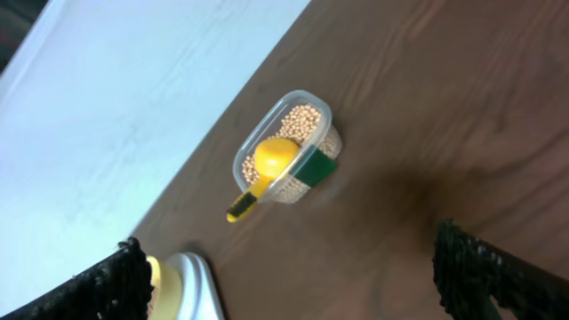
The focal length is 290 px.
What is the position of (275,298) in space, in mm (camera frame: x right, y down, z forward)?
(-8, 178, 366)

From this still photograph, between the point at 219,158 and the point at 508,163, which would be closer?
the point at 508,163

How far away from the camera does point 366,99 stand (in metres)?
0.42

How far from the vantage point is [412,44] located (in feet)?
1.34

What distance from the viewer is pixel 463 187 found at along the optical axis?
28.1 centimetres

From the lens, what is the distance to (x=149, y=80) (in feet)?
1.96

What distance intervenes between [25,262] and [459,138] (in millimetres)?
914

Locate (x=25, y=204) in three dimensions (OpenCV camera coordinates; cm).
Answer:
(-54.9, 9.9, 61.1)

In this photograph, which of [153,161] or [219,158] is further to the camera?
[153,161]

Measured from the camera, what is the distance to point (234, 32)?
2.061 feet

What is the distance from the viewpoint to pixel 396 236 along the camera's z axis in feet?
0.99

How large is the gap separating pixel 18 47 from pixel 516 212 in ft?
2.49

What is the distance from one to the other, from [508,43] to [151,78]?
596mm

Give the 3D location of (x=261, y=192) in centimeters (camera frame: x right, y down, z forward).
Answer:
(-2.4, 4.1, 34.9)

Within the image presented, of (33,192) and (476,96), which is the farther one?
(33,192)

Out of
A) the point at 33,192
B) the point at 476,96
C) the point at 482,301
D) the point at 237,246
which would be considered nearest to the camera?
the point at 482,301

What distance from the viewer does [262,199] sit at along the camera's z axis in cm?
36.1

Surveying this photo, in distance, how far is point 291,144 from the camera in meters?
0.38

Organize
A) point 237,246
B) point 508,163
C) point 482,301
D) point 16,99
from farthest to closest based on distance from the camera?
1. point 16,99
2. point 237,246
3. point 508,163
4. point 482,301

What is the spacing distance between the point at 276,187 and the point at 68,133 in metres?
0.49

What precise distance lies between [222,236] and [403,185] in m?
0.31

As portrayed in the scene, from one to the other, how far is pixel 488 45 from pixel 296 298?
37.2 centimetres

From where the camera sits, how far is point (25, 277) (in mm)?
692
